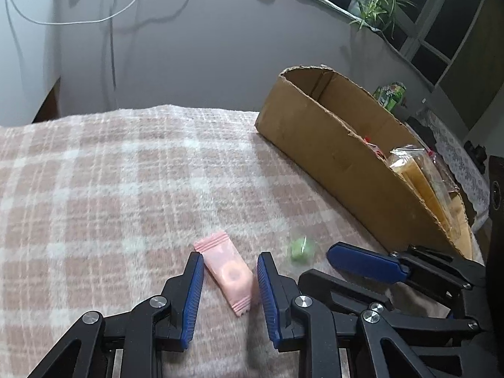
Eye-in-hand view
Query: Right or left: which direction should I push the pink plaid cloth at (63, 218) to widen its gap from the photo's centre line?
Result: Left.
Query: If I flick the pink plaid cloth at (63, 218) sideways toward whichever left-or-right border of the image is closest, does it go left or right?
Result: Left.
